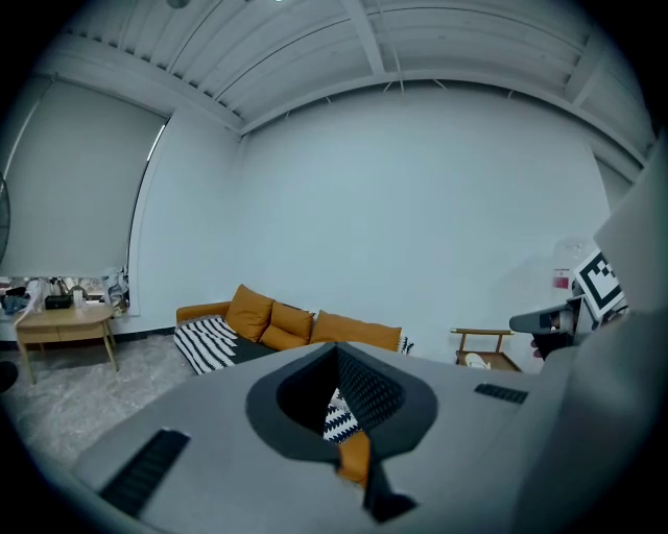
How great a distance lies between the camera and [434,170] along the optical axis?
84.5 cm

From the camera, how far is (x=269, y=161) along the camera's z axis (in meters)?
1.420

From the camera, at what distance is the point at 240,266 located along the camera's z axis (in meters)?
1.468

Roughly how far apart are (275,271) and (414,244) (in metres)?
1.077

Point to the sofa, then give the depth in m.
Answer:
[355, 332], 0.843 m

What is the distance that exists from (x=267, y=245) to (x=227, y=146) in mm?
1580

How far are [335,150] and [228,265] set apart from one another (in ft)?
5.181

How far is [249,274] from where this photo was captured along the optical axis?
1.406 m

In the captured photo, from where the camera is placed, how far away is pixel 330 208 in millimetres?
1118

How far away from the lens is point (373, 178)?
100.4 cm

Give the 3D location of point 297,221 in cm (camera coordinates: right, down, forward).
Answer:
(-29.7, -36.1, 122.1)

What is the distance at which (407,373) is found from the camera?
6.3cm

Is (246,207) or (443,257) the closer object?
(443,257)

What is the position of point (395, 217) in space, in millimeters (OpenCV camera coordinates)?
(380, -312, 942)

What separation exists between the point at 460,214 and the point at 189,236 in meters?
2.416

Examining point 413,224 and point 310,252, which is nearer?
point 413,224

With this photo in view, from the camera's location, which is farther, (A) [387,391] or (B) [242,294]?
(B) [242,294]

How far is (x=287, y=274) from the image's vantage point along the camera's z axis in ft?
4.037
